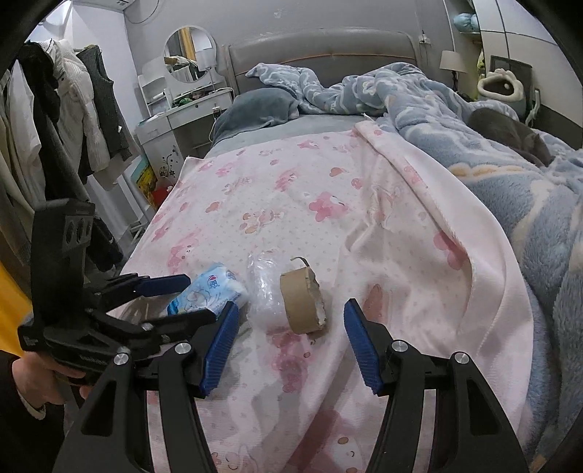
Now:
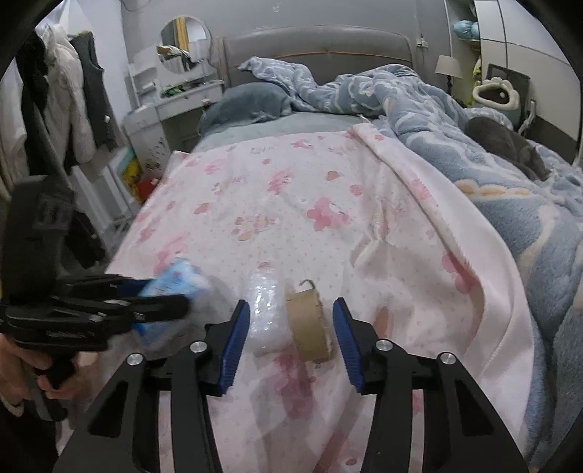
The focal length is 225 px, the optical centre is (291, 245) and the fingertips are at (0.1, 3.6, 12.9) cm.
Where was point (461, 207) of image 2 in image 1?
[452, 188]
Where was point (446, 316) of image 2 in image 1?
[442, 295]
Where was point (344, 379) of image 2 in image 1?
[334, 351]
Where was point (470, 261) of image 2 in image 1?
[457, 235]
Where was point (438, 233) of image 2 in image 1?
[429, 214]
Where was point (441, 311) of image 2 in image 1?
[437, 290]
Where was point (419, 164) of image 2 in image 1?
[414, 153]
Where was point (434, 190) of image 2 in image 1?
[426, 174]
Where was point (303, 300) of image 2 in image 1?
[295, 275]
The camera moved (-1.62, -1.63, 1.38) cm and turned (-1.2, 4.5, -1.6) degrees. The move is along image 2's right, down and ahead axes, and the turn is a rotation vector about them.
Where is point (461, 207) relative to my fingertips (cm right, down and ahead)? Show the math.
Same point in image 1: (452, 188)
Lens distortion: too large to triangulate
Estimated depth ≈ 14.0 cm
Right of the camera ≈ 13.6 cm
Down from the camera ≈ -3.0 cm
From the fingertips = (right, down, depth) - fingertips = (13.6, -3.0, 14.0) - (0.1, 3.6, 12.9) = (13.5, -6.6, 1.1) cm
Is that point where the fingertips would close? no
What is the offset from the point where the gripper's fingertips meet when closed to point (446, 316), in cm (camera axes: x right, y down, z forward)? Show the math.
Same point in image 1: (442, 295)
Lens distortion: too large to triangulate
Estimated depth ≈ 13.4 cm
Right of the camera ≈ 11.8 cm
Down from the camera ≈ 5.4 cm
From the fingertips = (right, down, depth) - fingertips = (11.8, 5.4, 13.4) - (0.1, 3.6, 12.9) = (11.7, 1.8, 0.5) cm
Is that point where the fingertips would close? no
